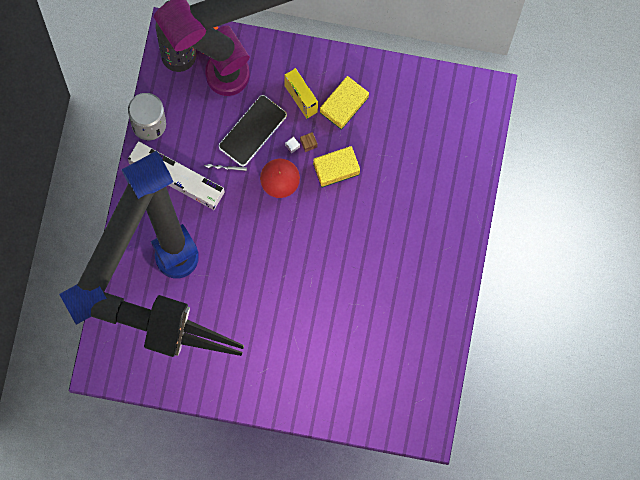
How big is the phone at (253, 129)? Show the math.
Real span ≈ 15.0 cm
Edges: (230, 157), (275, 104)
Span in the image = √((275 - 230)² + (157 - 104)²) = 70 px
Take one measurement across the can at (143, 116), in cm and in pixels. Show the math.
Real span ≈ 7.1 cm
Edges: (130, 120), (163, 112)
Span in the image = √((163 - 130)² + (120 - 112)²) = 34 px
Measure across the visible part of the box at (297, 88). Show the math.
Real span ≈ 10.4 cm
Edges: (287, 73), (314, 113)
Span in the image = √((314 - 287)² + (113 - 73)²) = 48 px
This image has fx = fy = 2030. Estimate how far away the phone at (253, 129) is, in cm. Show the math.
Depth = focal length × real span / span in the image = 2030 × 15.0 / 70 = 435.0 cm
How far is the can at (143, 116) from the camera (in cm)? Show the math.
Depth = focal length × real span / span in the image = 2030 × 7.1 / 34 = 423.9 cm
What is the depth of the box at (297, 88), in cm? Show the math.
Depth = focal length × real span / span in the image = 2030 × 10.4 / 48 = 439.8 cm
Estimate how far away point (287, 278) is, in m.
4.253
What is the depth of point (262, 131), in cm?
431.8
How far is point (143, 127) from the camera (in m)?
4.220
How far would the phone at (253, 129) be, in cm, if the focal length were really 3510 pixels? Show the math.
Depth = focal length × real span / span in the image = 3510 × 15.0 / 70 = 752.1 cm
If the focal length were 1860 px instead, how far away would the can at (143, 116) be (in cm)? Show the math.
Depth = focal length × real span / span in the image = 1860 × 7.1 / 34 = 388.4 cm
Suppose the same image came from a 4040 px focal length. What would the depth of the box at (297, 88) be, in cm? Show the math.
Depth = focal length × real span / span in the image = 4040 × 10.4 / 48 = 875.3 cm
